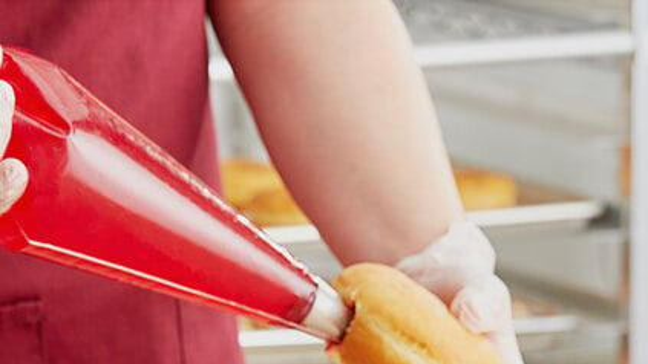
For my lab report, what is the width of the metal piping tip at 327,314 in m? Answer in JSON.

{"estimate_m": 0.02}

Compute the depth of the metal piping tip at 327,314 in camera coordinates. Give it in m. Answer in JSON.

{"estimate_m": 1.22}

How far is the clear plastic glove at 477,312 from where the picture was taken in m? Answer in JSON.

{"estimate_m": 1.29}

